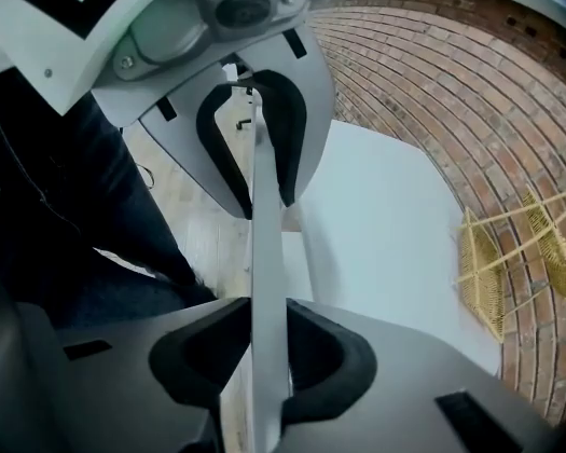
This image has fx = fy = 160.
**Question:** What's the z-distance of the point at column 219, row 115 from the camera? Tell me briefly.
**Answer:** About 151.9 cm from the camera.

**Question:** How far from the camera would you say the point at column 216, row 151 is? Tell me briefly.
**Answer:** Roughly 8.6 cm.

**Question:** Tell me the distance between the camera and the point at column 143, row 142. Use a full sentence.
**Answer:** The camera is 113.3 cm from the point at column 143, row 142.

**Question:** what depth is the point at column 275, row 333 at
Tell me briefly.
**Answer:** The depth is 8.3 cm.

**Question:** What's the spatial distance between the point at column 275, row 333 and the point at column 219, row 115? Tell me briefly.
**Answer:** It's about 205.2 cm.

